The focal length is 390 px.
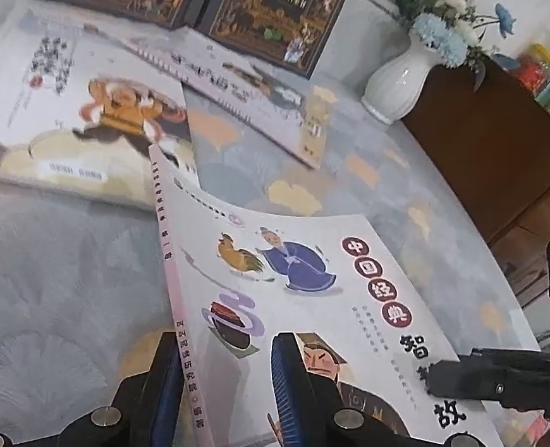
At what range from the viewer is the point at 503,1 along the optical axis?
631mm

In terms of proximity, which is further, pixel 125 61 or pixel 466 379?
pixel 125 61

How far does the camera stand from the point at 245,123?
0.359 meters

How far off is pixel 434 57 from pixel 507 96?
159mm

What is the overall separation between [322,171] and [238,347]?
0.270 meters

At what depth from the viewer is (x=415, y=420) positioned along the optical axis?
156mm

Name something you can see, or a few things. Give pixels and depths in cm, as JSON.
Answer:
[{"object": "thin white picture book", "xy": [281, 291], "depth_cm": 18.7}, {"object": "brown cabinet", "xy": [509, 152], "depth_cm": 59.5}, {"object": "white vase", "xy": [395, 82], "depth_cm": 63.3}]

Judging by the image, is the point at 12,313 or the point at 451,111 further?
the point at 451,111

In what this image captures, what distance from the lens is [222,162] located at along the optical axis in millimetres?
298

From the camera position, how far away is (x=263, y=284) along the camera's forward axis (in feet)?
0.591

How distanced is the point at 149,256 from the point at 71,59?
196 mm

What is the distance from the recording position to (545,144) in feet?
1.748

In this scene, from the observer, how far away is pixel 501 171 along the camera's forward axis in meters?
0.607

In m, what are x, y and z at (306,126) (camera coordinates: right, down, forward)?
(0.037, -0.108, 0.424)

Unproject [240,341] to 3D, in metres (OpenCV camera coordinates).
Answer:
(-0.012, 0.044, 0.139)

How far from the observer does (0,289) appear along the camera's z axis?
0.457 ft

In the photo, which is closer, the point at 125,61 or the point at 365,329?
the point at 365,329

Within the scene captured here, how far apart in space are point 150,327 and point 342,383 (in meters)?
0.094
